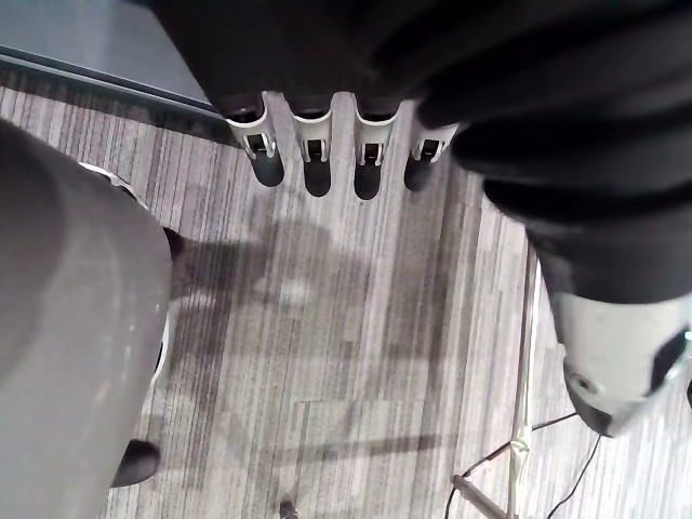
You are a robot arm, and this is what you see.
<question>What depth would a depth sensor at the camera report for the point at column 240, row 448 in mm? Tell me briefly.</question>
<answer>Roughly 601 mm.</answer>
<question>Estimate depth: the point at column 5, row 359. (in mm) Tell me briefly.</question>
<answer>Estimated at 110 mm.</answer>
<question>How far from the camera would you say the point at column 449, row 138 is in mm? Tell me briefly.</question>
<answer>Estimated at 115 mm.</answer>
